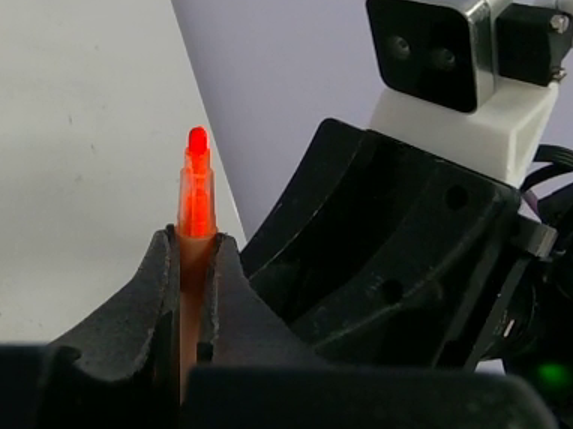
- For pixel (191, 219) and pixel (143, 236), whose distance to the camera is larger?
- pixel (143, 236)
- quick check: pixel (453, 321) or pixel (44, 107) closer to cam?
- pixel (453, 321)
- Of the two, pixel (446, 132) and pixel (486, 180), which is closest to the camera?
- pixel (486, 180)
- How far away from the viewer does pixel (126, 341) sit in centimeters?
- 8.0 centimeters
